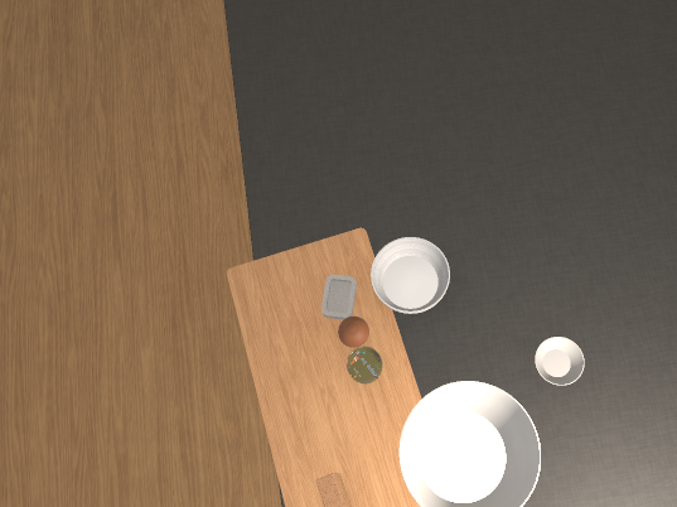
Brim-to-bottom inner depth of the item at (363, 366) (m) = 0.034
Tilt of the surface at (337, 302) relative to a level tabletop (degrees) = 0
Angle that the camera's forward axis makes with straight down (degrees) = 20
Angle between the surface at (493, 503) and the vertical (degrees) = 11
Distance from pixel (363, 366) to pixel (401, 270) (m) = 0.196
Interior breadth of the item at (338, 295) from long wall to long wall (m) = 0.040
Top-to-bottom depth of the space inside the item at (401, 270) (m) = 0.050
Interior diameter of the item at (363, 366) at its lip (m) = 0.060
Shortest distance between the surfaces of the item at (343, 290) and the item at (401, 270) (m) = 0.036
